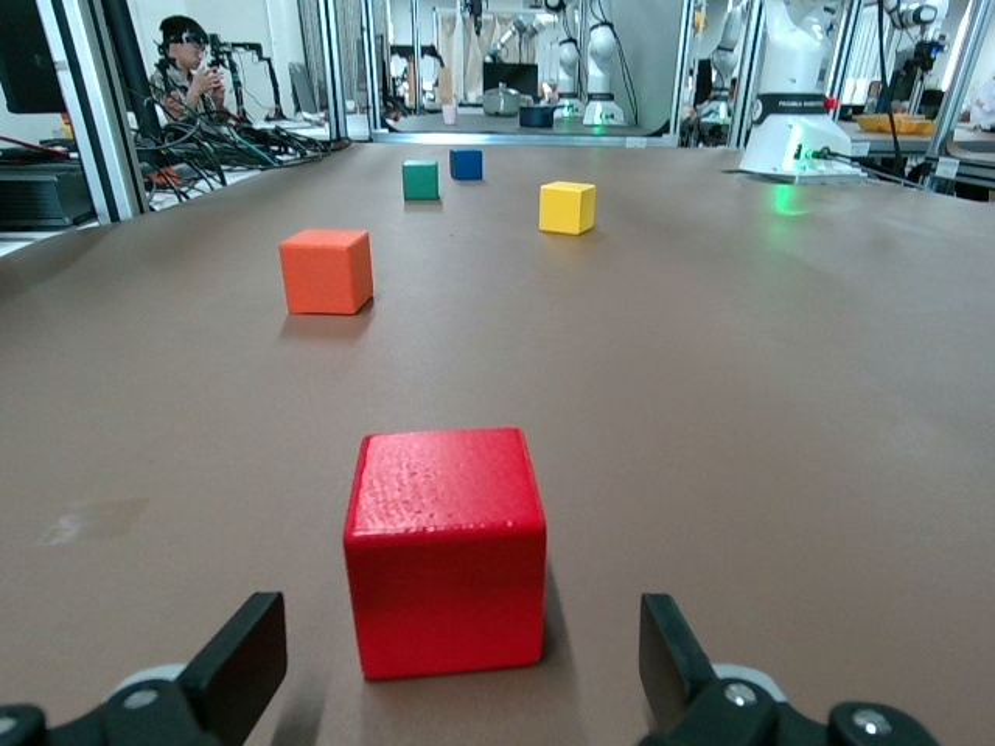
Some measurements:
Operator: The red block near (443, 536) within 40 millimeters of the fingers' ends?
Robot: yep
